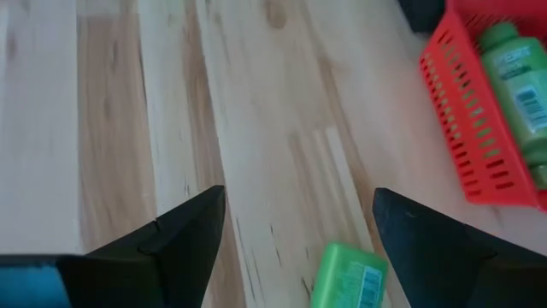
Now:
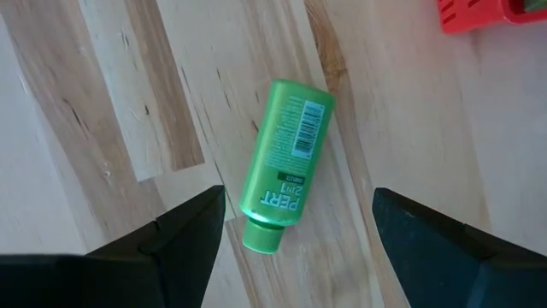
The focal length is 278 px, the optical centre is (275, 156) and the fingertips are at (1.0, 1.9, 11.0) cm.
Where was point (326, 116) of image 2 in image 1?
[383, 282]
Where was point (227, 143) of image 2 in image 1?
[275, 302]
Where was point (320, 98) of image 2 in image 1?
[376, 264]
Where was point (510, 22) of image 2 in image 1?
[541, 210]
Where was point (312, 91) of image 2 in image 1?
[366, 254]
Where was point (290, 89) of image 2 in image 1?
[349, 253]
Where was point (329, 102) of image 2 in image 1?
[384, 267]
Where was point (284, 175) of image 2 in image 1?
out of view
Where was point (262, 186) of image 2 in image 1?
out of view
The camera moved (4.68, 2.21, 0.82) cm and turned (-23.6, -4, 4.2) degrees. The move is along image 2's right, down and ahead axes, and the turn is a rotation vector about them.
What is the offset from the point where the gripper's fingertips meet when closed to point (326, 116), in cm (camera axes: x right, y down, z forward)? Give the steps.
In image 1: (383, 282)
Lens distortion: small
Corrected for the turn = (383, 282) rotated by (23.6, 4, -4.2) degrees = (400, 153)
Parallax in x = 400 − 326 = 74 px
Pixels from centre = 400 − 275 = 125 px
Depth = (focal length × move right − pixels from centre × move ahead) / parallax = (278 × 4.68 − 125 × 0.82) / 74 = (1301.04 − 102.5) / 74 = 1198.54 / 74 = 16.2 cm
Right of the camera = (x − centre x) × depth / focal length = (326 − 275) × 16.2 / 278 = 3.0 cm
Down from the camera = (y − centre y) × depth / focal length = (116 − 156) × 16.2 / 278 = -2.3 cm
From the fingertips = (right, down, depth) − fingertips = (3.0, -2.3, 16.2) − (1.0, 1.9, 11.0) = (2.0, -4.2, 5.2) cm
Between the fingers? no
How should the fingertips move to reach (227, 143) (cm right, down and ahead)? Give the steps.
In image 1: (275, 302)
Lens distortion: small
Corrected for the turn = (275, 302) rotated by (23.6, 4, -4.2) degrees = (299, 175)
Parallax in x = 299 − 227 = 72 px
Pixels from centre = 299 − 275 = 24 px
Depth = (focal length × move right − pixels from centre × move ahead) / parallax = (278 × 4.68 − 24 × 0.82) / 72 = (1301.04 − 19.68) / 72 = 1281.36 / 72 = 17.8 cm
Right of the camera = (x − centre x) × depth / focal length = (227 − 275) × 17.8 / 278 = -3.1 cm
Down from the camera = (y − centre y) × depth / focal length = (143 − 156) × 17.8 / 278 = -0.8 cm
From the fingertips = (right, down, depth) − fingertips = (-3.1, -0.8, 17.8) − (1.0, 1.9, 11.0) = (-4.1, -2.7, 6.8) cm
Between the fingers? no
